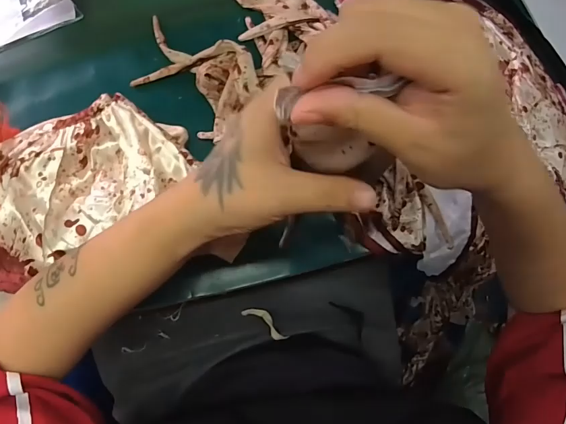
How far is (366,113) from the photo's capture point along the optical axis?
6.65 inches

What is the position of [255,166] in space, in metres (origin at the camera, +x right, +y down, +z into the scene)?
(-0.016, -0.026, 0.238)

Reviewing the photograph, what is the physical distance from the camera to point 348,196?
23.9 cm

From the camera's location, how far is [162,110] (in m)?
0.47

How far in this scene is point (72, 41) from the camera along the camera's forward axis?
49.3 cm

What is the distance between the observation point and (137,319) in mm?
529

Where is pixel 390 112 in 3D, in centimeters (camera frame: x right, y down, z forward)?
(4.7, -4.0, 16.7)

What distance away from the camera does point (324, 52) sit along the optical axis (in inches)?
5.94

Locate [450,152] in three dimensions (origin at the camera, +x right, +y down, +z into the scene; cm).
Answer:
(7.5, -2.5, 17.0)

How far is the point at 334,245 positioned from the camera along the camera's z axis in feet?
1.52

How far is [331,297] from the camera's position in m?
0.55

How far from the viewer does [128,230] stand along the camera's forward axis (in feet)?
0.88
